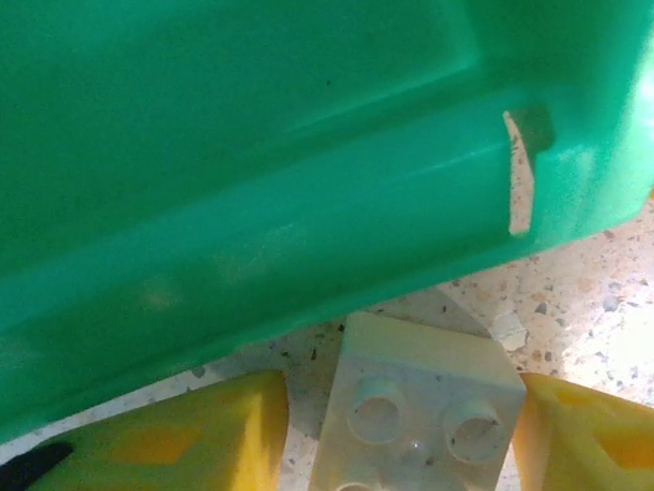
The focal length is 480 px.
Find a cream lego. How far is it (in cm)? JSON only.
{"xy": [418, 422], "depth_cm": 8.1}
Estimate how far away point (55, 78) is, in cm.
8.4
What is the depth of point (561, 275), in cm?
9.5
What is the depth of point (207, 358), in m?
0.063
